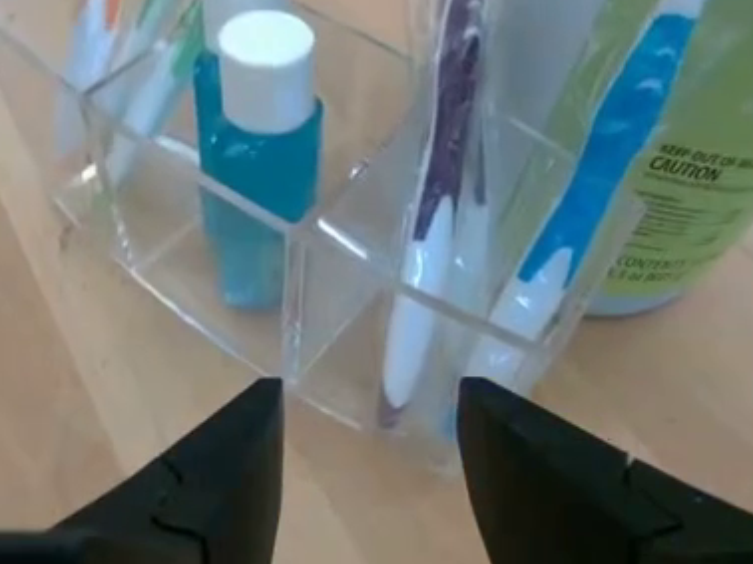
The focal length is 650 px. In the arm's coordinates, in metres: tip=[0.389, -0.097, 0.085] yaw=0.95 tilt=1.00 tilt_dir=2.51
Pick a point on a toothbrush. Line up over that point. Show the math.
Toothbrush: pixel (638, 90)
Spot straight below the gripper: (341, 545)
Gap right in the picture ≈ 0.051 m
Gap up in the picture ≈ 0.052 m
Picture right, in the arm's axes = (cos(yaw), sin(yaw)) = (cos(0.95), sin(0.95)) = (0.582, 0.813)
Picture up, in the arm's axes = (-sin(yaw), cos(yaw)) = (-0.813, 0.582)
Move = gap right × picture right + gap up × picture up = 0.051 × (0.582, 0.813) + 0.052 × (-0.813, 0.582) = (-0.013, 0.072) m
Target = tip + move = (0.389, -0.097) + (-0.013, 0.072) = (0.376, -0.025) m
Length of the move = √((-0.013)² + 0.072²) = 0.073 m
Lined up to begin with (within 0.02 m)? 0.073 ≥ 0.02, so no
